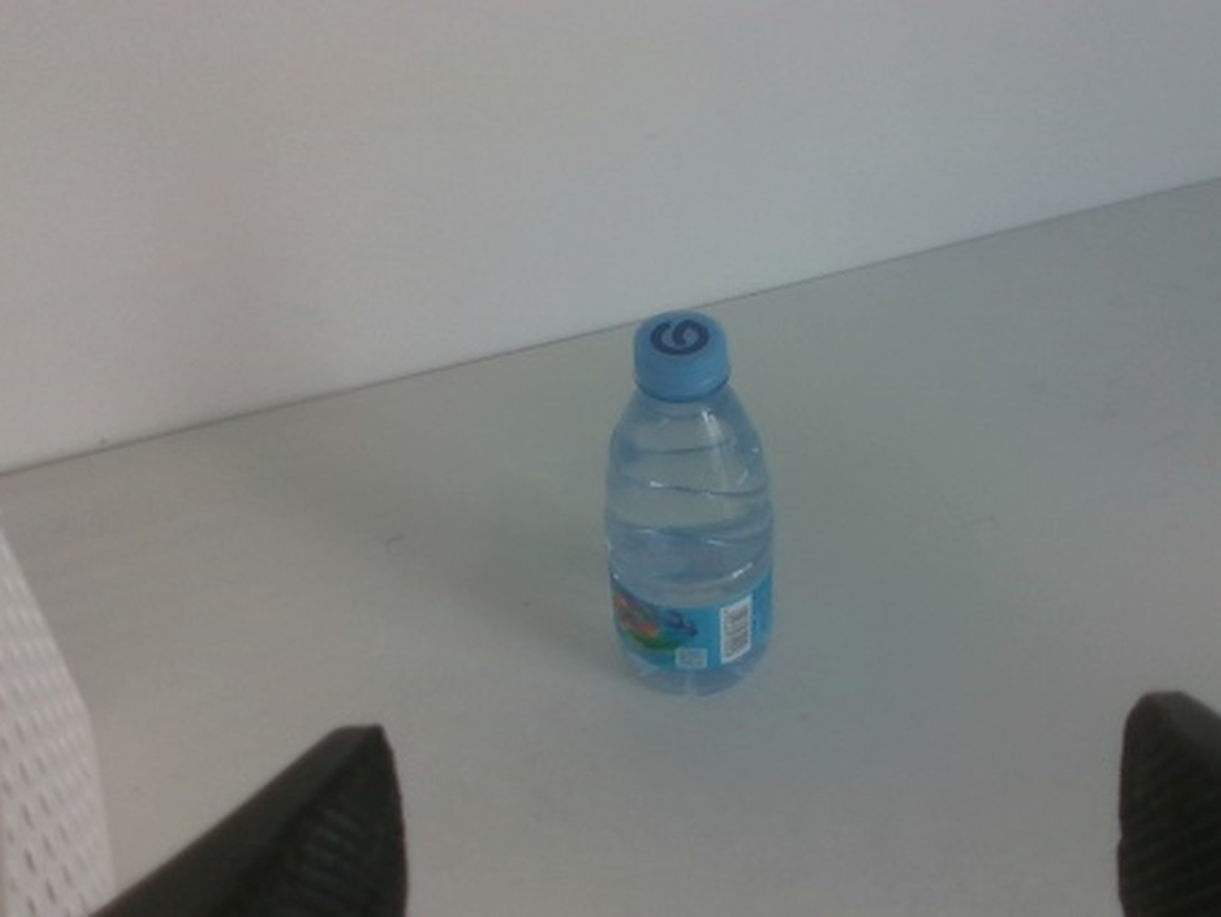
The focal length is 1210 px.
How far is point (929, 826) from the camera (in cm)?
45.0
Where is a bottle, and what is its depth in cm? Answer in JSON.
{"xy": [687, 471], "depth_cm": 42.3}
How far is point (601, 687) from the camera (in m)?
0.499
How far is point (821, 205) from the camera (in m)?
0.683
